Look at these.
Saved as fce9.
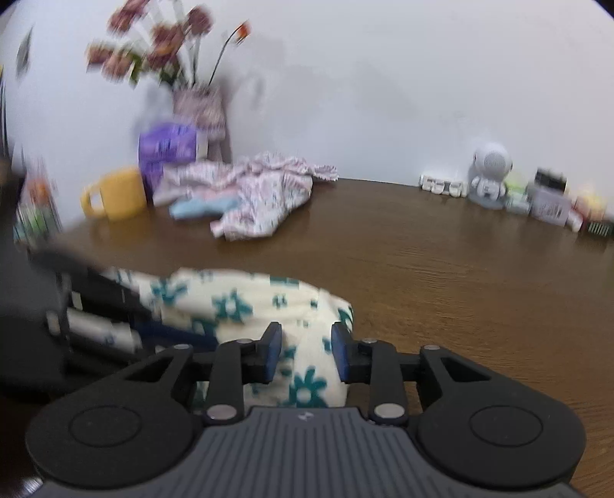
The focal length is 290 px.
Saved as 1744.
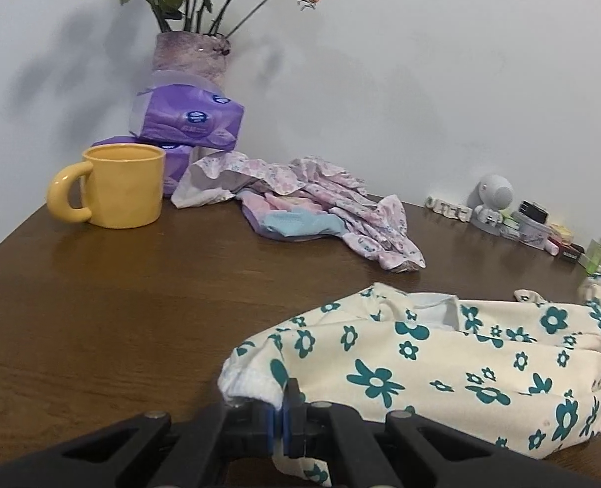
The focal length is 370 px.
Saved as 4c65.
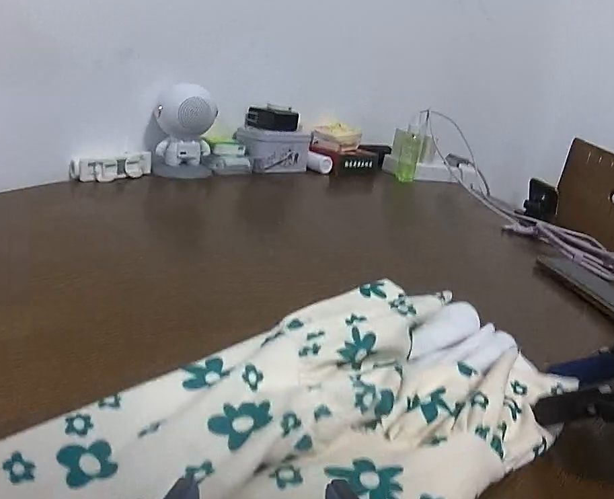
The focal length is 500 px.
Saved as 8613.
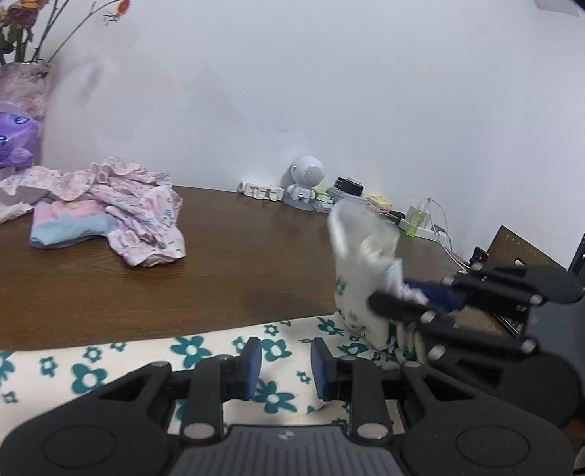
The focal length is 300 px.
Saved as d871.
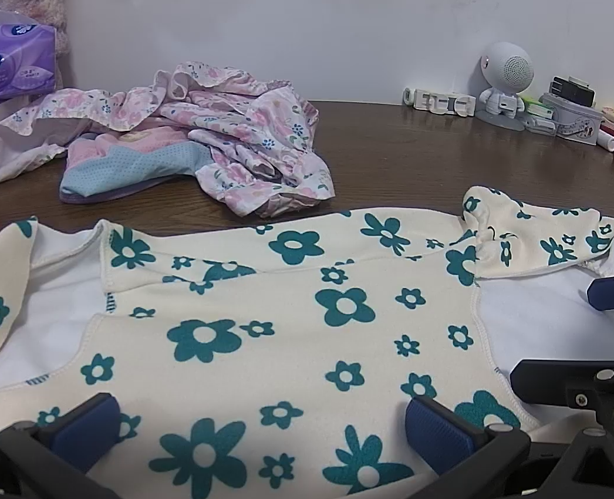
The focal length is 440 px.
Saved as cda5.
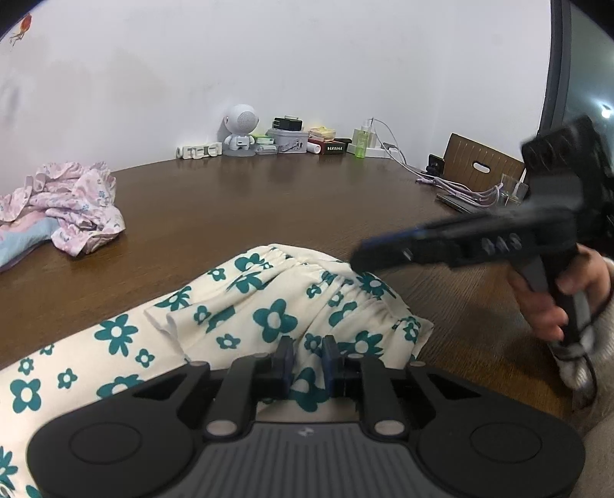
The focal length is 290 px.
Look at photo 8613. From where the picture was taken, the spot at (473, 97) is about 38.1 inches away.
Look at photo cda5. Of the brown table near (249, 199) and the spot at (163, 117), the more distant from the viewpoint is the spot at (163, 117).
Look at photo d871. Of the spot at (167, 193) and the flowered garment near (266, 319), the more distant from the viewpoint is the spot at (167, 193).
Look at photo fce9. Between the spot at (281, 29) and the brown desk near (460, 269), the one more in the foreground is the brown desk near (460, 269).
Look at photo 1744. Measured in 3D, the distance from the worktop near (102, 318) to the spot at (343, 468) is 8.8 inches.
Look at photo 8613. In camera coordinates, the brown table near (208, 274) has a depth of 13.0 inches.
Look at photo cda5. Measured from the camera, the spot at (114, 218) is 10.3 inches away.
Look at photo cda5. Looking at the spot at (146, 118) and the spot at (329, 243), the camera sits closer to the spot at (329, 243).
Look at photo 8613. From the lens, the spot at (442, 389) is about 2.9 inches away.
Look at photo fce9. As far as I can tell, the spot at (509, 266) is 11.8 inches from the camera.
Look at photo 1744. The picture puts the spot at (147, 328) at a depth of 9.3 inches.
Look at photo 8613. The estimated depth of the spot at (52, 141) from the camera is 17.4 inches.
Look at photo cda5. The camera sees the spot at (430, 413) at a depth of 2.5 inches.
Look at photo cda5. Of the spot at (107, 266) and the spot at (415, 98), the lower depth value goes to the spot at (107, 266).
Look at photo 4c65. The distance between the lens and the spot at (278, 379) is 9.1 inches.
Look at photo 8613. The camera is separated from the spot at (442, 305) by 6.6 inches.
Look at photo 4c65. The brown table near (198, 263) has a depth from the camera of 16.0 inches.
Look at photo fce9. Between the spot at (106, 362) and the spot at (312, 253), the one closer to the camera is the spot at (106, 362).
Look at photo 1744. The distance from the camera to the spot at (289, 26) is 24.2 inches.
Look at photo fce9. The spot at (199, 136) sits 20.8 inches from the camera.
